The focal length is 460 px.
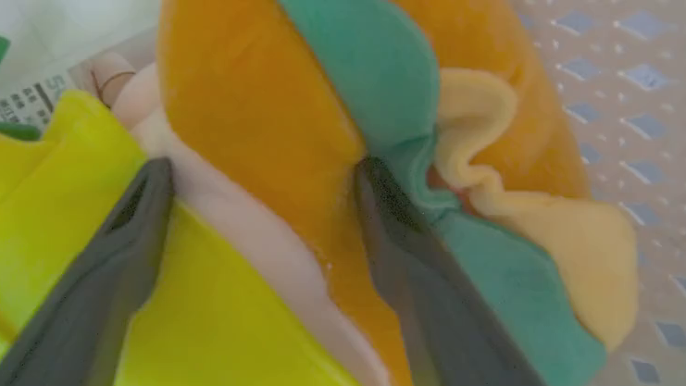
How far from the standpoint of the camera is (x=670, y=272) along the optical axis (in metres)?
0.115

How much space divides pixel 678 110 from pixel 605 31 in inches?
0.86

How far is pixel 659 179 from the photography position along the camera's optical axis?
0.111 meters

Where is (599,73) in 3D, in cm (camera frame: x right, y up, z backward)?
(5.9, 2.8, -11.1)

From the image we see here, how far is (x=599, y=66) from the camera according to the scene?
0.111 meters

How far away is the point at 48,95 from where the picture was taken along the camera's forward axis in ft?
0.401

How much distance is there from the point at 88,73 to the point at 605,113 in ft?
0.456

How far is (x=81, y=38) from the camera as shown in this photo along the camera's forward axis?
11.9 cm

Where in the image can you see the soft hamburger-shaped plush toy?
[249, 55]

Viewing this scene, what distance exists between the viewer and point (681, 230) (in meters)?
0.112

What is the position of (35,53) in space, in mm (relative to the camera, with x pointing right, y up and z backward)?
(-90, 40, -117)

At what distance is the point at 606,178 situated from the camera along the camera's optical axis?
0.407 feet

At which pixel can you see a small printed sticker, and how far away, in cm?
(31, 94), 12.1 cm

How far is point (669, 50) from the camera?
0.313ft
